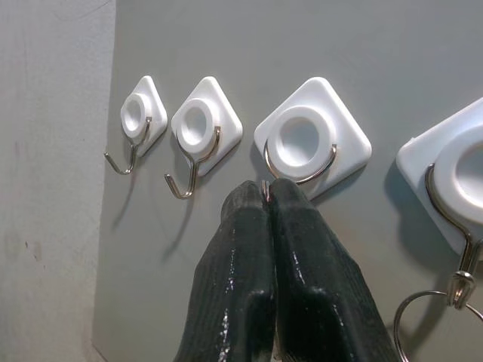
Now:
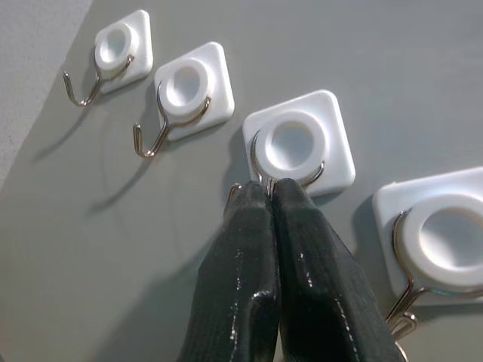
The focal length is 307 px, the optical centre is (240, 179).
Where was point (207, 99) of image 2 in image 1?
[216, 128]
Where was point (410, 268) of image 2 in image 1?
[460, 221]
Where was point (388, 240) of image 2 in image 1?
[427, 199]
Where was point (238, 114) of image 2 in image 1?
[249, 130]
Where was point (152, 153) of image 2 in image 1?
[189, 193]
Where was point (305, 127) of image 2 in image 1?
[306, 119]
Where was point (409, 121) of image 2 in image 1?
[405, 71]
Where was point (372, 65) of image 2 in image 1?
[347, 33]
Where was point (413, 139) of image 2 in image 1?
[416, 87]
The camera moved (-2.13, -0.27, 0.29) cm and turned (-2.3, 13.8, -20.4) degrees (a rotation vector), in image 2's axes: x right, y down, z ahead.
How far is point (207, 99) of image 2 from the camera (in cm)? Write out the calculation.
In image 1: (216, 128)
Lens distortion: small
Without the rotation = (216, 128) rotated by (2.3, -13.8, 20.4) degrees = (163, 94)
Shift in x = 163 − 207 = -44 px
Pixels from centre = 163 − 240 = -77 px
Depth = (focal length × move right − pixels from centre × move ahead) ÷ shift = (307 × (-2.13) − (-77) × 0.29) ÷ (-44) = (-653.91 − (-22.33)) ÷ (-44) = -631.58 ÷ (-44) = 14.4 cm
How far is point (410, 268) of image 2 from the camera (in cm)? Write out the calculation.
In image 1: (460, 221)
Lens distortion: small
Without the rotation = (460, 221) rotated by (2.3, -13.8, 20.4) degrees = (341, 257)
Shift in x = 341 − 410 = -69 px
Pixels from centre = 341 − 240 = 101 px
Depth = (focal length × move right − pixels from centre × move ahead) ÷ shift = (307 × (-2.13) − 101 × 0.29) ÷ (-69) = (-653.91 − 29.29) ÷ (-69) = -683.2 ÷ (-69) = 9.9 cm
